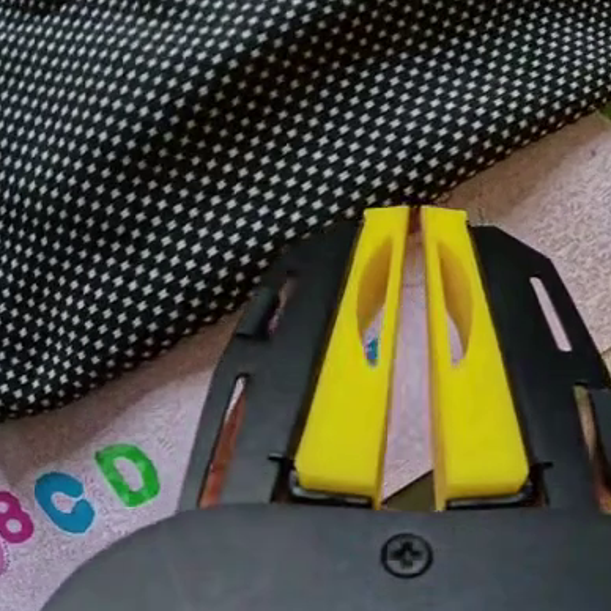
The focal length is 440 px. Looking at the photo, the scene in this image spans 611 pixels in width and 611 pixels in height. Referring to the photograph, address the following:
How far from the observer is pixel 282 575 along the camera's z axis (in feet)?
0.169

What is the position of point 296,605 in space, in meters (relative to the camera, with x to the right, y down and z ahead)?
(-0.003, 0.037, 0.049)

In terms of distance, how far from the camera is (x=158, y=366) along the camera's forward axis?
17.8 cm

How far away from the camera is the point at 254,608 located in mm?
49

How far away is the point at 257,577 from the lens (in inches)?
2.04

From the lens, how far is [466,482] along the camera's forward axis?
0.063 m

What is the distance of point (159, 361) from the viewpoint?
178 millimetres

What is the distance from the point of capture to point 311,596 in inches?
1.94

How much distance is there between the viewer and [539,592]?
0.044 meters

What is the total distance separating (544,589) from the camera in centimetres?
4.4

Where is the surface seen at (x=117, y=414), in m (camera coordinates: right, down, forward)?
(-0.079, 0.047, 0.179)
